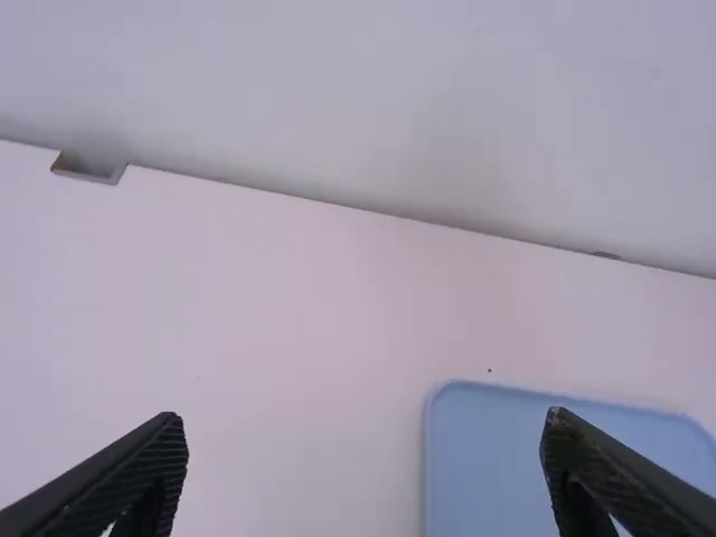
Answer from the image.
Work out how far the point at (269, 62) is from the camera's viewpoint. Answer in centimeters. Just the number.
36.7
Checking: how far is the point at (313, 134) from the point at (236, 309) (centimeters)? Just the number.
18.1
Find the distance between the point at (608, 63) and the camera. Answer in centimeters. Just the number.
34.1
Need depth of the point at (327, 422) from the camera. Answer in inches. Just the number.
13.5
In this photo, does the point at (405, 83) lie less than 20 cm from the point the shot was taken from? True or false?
False.
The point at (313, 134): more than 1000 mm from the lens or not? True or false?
False.
